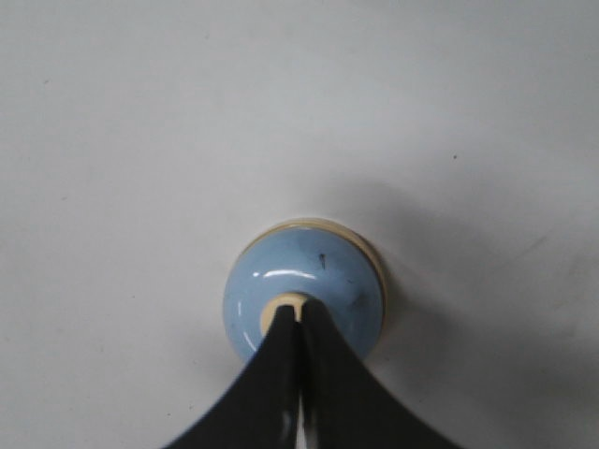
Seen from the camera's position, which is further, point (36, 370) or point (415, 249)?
point (36, 370)

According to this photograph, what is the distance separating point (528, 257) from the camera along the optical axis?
0.586 feet

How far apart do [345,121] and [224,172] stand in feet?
0.180

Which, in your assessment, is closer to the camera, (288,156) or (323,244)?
(323,244)

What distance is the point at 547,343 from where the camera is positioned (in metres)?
0.178

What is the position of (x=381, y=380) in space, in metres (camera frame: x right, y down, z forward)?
(0.034, 0.068, 0.188)

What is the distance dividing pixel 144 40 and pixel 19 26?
0.059 m

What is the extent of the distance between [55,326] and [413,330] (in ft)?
0.508

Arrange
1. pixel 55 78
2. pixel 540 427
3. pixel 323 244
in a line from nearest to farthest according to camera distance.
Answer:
1. pixel 323 244
2. pixel 540 427
3. pixel 55 78

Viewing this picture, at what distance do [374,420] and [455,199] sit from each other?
13.0cm

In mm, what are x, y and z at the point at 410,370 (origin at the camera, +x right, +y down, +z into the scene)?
(46, 63, 186)

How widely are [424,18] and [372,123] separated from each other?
0.045 m

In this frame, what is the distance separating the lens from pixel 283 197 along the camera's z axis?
0.626ft

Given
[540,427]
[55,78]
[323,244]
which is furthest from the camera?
[55,78]

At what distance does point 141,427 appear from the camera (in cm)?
20.1

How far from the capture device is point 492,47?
17.8 centimetres

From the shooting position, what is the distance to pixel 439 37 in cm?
18.1

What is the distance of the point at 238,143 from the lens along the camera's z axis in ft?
0.632

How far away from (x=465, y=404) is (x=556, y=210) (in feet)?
0.273

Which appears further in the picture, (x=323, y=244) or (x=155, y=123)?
(x=155, y=123)

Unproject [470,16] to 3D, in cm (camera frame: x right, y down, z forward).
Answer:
(6.7, -7.6, 17.9)

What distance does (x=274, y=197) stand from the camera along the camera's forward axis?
0.627ft

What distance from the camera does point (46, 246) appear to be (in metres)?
0.206
